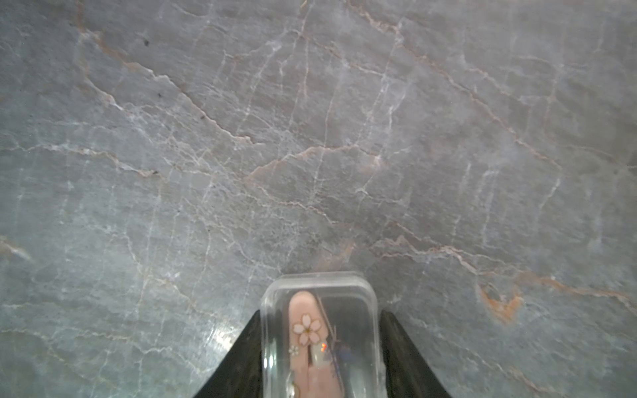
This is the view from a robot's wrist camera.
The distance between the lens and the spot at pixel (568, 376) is 9 centimetres.
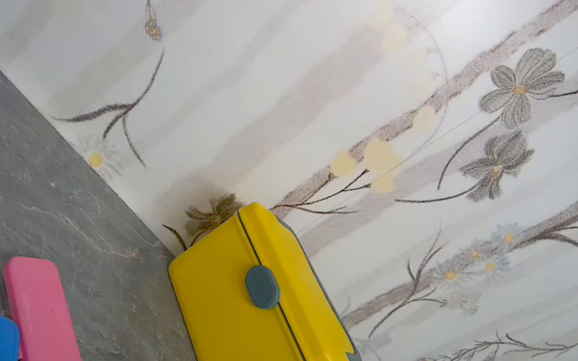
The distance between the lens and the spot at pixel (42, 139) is 43 centimetres.
